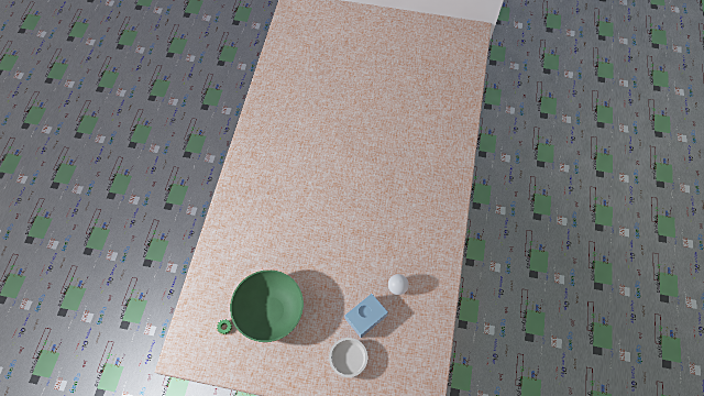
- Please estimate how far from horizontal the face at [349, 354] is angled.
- 0°
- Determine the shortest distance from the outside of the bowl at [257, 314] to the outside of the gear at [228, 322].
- 2.1 cm
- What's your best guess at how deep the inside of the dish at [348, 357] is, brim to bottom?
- 1.7 cm
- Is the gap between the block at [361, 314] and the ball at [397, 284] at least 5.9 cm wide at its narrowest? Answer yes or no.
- no
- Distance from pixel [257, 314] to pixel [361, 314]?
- 19.8 cm
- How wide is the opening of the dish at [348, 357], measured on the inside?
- 6.2 cm
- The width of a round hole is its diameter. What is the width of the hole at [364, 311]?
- 2.4 cm
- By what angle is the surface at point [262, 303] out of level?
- 2°
